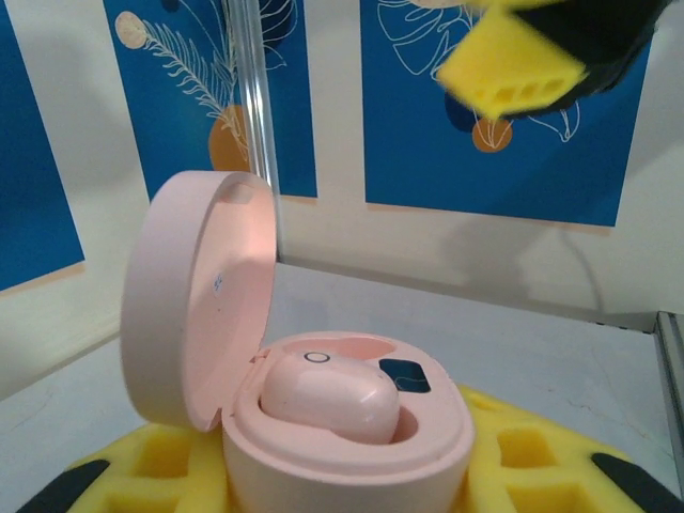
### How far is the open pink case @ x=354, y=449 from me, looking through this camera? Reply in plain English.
Around 0.054 m.

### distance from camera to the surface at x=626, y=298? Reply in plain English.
Maybe 0.649 m.

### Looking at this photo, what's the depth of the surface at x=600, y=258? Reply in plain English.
Roughly 0.648 m.

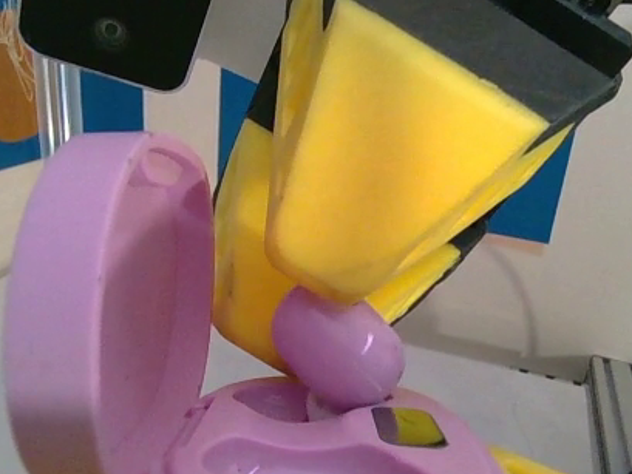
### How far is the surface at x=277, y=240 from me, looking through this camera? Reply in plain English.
Around 0.082 m.

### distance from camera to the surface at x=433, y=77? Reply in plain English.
Maybe 0.083 m.

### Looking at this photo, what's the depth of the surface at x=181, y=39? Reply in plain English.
Roughly 0.150 m.

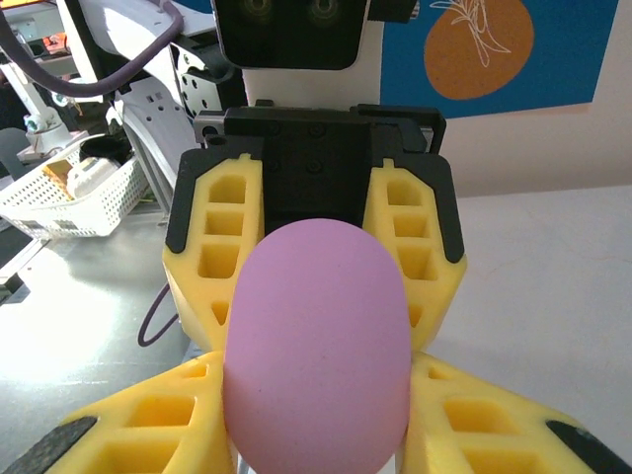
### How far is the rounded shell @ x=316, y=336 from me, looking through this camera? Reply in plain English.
Around 0.081 m.

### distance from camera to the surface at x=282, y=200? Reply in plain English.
Maybe 0.156 m.

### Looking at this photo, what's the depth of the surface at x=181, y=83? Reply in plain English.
Roughly 0.270 m.

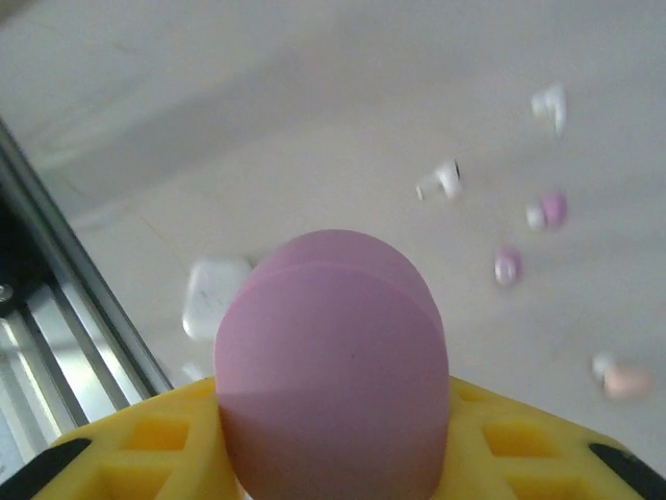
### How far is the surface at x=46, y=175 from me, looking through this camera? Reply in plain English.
Around 0.382 m.

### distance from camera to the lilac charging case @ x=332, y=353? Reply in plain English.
Maybe 0.066 m.

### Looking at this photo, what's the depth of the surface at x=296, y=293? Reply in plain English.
Roughly 0.066 m.

